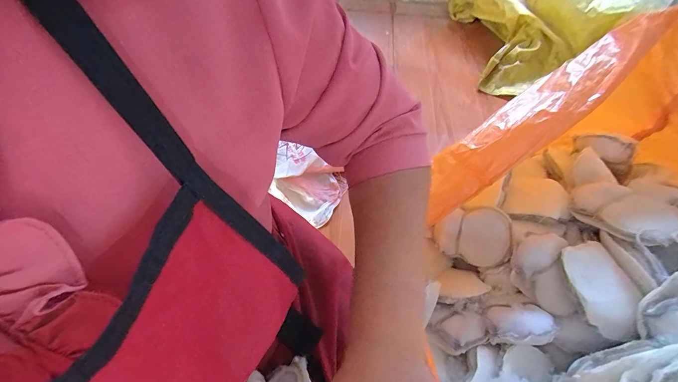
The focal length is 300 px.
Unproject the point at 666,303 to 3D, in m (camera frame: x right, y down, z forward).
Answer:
(0.543, 0.186, 0.505)

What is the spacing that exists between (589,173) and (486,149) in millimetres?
421

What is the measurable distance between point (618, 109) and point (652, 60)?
15.5cm

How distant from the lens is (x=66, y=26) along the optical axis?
0.366ft

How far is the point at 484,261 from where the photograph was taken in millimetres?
697

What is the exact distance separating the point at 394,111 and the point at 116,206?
0.723ft

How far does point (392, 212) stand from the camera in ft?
0.89

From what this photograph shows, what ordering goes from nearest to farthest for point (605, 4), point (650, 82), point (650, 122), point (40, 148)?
point (40, 148), point (650, 82), point (650, 122), point (605, 4)

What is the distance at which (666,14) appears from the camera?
1.747 ft

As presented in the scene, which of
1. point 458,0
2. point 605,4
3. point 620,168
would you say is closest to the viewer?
point 620,168

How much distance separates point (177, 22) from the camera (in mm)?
142

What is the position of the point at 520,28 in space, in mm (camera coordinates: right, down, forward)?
(779, -694, 1306)

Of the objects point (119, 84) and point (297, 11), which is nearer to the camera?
point (119, 84)

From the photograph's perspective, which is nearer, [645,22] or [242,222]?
[242,222]

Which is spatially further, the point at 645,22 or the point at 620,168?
the point at 620,168

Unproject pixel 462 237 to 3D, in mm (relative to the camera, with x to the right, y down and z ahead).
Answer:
(286, 108, 708)

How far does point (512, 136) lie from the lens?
1.845 feet

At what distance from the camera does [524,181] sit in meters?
0.80

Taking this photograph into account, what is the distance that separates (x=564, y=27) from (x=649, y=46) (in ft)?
2.75

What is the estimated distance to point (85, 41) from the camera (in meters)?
0.12

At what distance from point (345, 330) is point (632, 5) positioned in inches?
68.09

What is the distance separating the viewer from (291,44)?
0.17 metres

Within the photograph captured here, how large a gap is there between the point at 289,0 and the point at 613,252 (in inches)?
28.99
